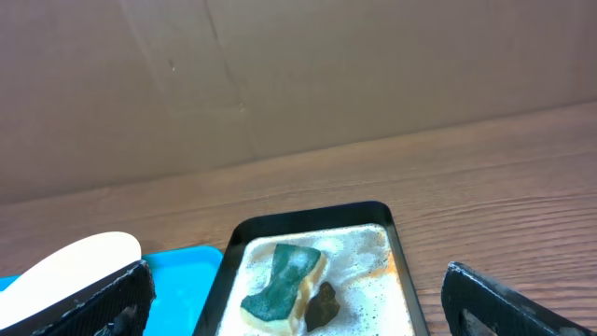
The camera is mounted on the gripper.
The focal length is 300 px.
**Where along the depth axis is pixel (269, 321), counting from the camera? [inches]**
About 10.1 inches from the camera.

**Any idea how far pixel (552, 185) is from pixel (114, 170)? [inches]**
It's about 32.0 inches.

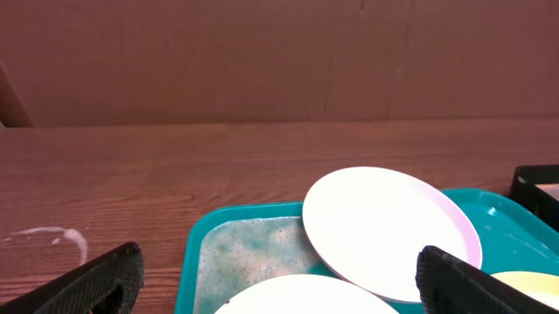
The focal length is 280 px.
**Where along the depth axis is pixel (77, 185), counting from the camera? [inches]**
About 16.2 inches from the camera.

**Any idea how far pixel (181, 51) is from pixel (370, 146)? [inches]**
It's about 15.8 inches.

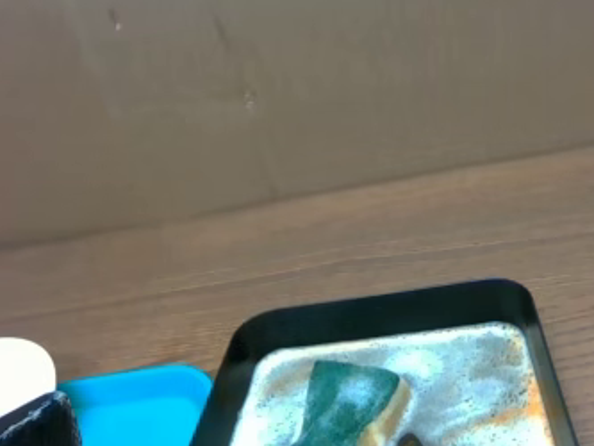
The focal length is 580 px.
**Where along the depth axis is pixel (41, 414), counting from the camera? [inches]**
About 3.6 inches from the camera.

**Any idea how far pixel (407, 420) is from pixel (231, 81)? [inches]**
It's about 16.0 inches.

